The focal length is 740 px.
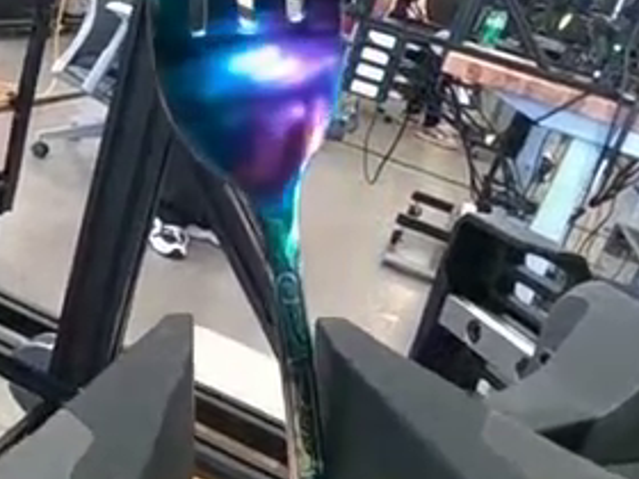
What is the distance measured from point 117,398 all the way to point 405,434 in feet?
0.096

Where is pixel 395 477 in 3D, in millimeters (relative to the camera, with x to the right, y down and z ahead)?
(7, 24, 79)

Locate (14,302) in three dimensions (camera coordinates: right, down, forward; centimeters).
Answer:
(-24.5, 5.1, 56.9)

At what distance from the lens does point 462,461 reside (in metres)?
0.068

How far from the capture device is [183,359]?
0.088 metres

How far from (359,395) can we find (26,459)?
39 millimetres

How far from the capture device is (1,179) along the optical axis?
210.4cm

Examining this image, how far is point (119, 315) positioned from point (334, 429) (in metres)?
0.422

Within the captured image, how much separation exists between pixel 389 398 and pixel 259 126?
0.036 m

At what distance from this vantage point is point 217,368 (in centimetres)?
60.6

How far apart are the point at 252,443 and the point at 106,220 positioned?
0.189 m

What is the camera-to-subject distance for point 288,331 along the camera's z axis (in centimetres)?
10.0

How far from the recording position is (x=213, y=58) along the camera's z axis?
3.56 inches

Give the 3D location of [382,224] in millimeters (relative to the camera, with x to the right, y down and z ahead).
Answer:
(275, -71, 3573)

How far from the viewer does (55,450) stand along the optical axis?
2.50 inches

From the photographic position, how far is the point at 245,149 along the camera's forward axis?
9.4cm

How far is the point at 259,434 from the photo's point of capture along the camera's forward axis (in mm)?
530
